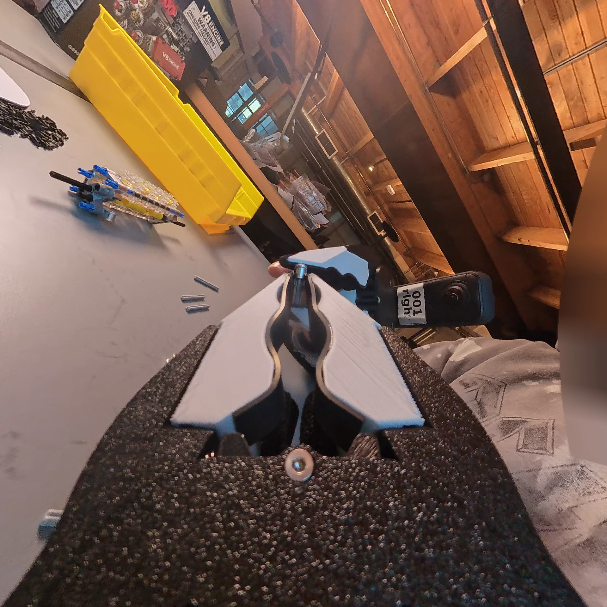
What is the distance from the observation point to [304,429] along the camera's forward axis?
0.252 metres

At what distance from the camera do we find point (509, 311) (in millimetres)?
4459

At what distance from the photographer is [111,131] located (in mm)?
377

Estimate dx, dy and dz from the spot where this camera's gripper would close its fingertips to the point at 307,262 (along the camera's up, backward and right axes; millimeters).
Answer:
(11, -3, 3)

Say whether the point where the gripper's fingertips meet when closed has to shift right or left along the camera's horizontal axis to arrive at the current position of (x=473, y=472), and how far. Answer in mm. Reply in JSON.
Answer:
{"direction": "right", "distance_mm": 36}

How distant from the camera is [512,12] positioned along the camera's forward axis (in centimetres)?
195.6

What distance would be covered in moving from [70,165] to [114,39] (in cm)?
25.7

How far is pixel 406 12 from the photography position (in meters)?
3.027

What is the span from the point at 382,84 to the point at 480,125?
1394 mm

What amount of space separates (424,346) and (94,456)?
0.467 m

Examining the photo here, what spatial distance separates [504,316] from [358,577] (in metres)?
5.724

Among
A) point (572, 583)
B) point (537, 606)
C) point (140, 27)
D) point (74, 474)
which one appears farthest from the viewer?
point (140, 27)

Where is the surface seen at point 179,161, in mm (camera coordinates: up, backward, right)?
(220, -393, -192)

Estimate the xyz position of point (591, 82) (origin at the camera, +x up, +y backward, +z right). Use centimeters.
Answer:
(184.1, -212.0, 240.1)

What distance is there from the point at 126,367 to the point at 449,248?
4.713 metres

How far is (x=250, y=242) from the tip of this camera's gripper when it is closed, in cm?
57.1

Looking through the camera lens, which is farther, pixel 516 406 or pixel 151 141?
pixel 151 141

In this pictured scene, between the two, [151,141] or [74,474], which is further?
[151,141]

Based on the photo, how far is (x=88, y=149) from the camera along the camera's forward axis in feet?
0.943

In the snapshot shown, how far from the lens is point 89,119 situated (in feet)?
1.112

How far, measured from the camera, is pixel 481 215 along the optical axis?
3.865 m

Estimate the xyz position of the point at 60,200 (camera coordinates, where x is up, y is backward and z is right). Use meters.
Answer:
(0.082, -0.203, -0.193)

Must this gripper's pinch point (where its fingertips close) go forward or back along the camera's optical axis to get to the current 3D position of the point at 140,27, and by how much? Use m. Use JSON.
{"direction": "forward", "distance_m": 0.296}

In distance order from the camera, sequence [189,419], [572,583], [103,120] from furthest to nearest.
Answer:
[103,120]
[572,583]
[189,419]

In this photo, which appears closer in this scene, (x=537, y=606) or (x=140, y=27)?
(x=537, y=606)

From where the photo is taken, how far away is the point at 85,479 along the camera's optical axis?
0.176 ft

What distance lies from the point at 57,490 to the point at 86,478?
0.260ft
